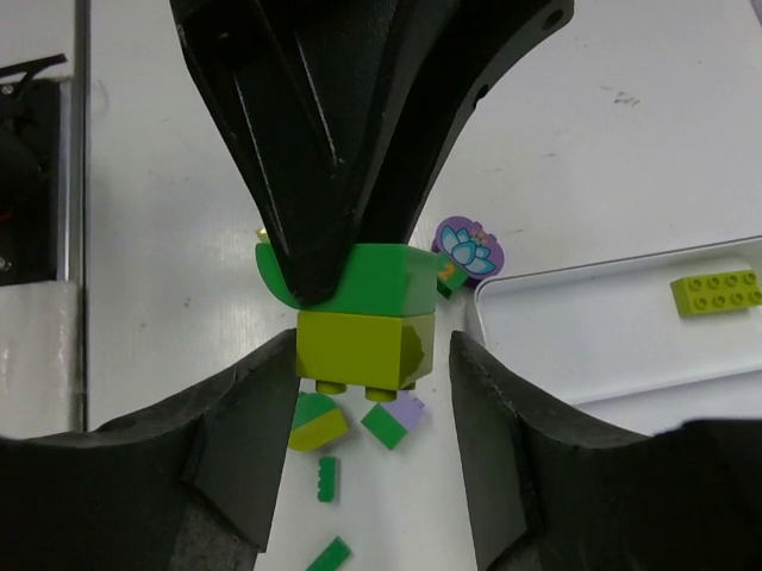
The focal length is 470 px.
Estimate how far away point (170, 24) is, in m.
0.477
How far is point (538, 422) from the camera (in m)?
0.077
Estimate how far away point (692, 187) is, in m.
0.443
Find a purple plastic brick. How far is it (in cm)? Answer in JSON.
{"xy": [406, 409], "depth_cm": 35.4}
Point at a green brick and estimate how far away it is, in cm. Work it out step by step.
Pixel: (707, 294)
Edge pixels: (714, 274), (719, 312)
Span in the image = √((719 − 714)² + (312 − 274)²) = 38 px
Physical span ≈ 3.2 cm
Distance from the camera = focal length × physical span ÷ span in the image = 470 × 3.2 ÷ 38 = 39.6 cm
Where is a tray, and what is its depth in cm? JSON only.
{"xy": [597, 333], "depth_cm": 40.0}
